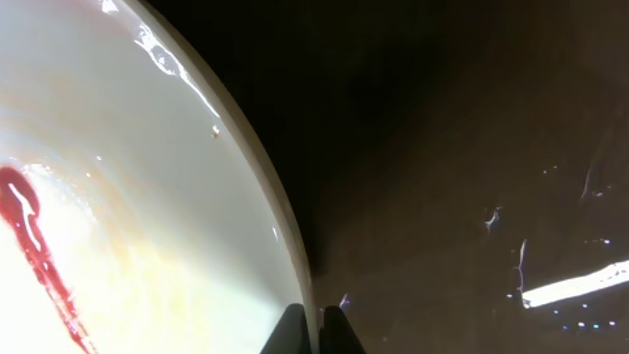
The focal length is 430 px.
1. Point (89,226) to point (434,213), how far (millimetres)?
That's roughly 89 mm.
2. How far back from the lens is point (340,84) (millimetres)?
Approximately 86 mm.
3. Of point (1,306) and point (262,123), which one is farther from the camera?
Point (1,306) is more distant.
4. Which is more close to camera, point (89,226) or point (434,213)?
Going with point (434,213).
5. How far off is point (426,321) from whoever took this picture (millimetres)?
Estimated at 107 mm.
6. Determine the distance from point (426,321) to point (262,123). Use millimetres.
~64 mm
